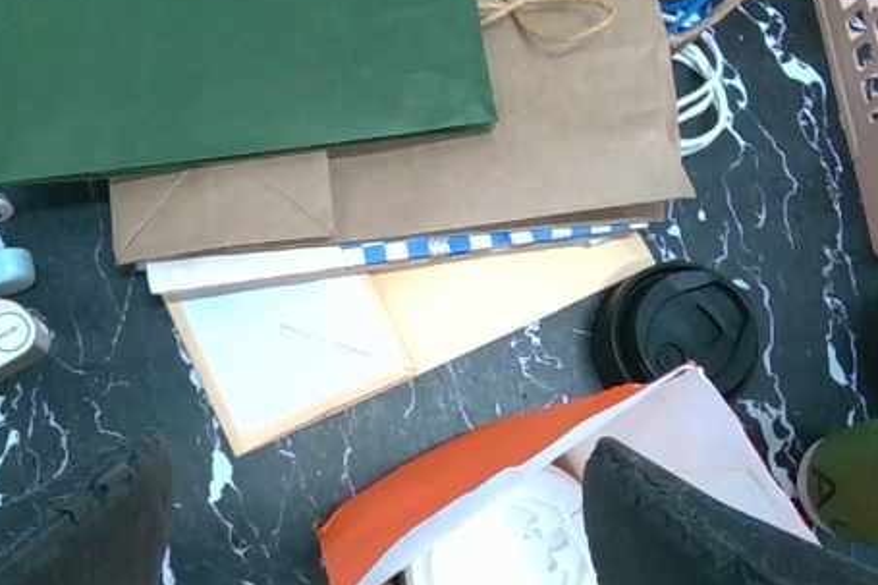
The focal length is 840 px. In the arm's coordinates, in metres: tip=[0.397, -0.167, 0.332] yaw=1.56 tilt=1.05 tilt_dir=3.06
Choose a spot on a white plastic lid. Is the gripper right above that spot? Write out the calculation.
White plastic lid: pixel (502, 582)
Spot straight below the gripper: (308, 476)
Offset right in the picture: about 0.073 m
Offset up in the picture: about -0.043 m
Picture right, in the arm's axes = (cos(yaw), sin(yaw)) = (cos(1.56), sin(1.56)) = (0.011, 1.000)
Picture up, in the arm's axes = (-sin(yaw), cos(yaw)) = (-1.000, 0.011)
Move = offset right * picture right + offset up * picture up = 0.073 * (0.011, 1.000) + (-0.043) * (-1.000, 0.011) = (0.044, 0.073) m
Target = tip + move = (0.397, -0.167) + (0.044, 0.073) = (0.441, -0.094) m
Length of the move = sqrt(0.044^2 + 0.073^2) = 0.085 m
Lined up (within 0.02 m)? 0.085 >= 0.02, so no
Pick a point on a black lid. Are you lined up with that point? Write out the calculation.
Black lid: pixel (672, 317)
Spot straight below the gripper: (308, 476)
Offset right in the picture: about 0.194 m
Offset up in the picture: about 0.086 m
Picture right, in the arm's axes = (cos(yaw), sin(yaw)) = (cos(1.56), sin(1.56)) = (0.011, 1.000)
Picture up, in the arm's axes = (-sin(yaw), cos(yaw)) = (-1.000, 0.011)
Move = offset right * picture right + offset up * picture up = 0.194 * (0.011, 1.000) + 0.086 * (-1.000, 0.011) = (-0.084, 0.195) m
Target = tip + move = (0.397, -0.167) + (-0.084, 0.195) = (0.313, 0.028) m
Length of the move = sqrt((-0.084)^2 + 0.195^2) = 0.212 m
Lined up (within 0.02 m)? 0.212 >= 0.02, so no
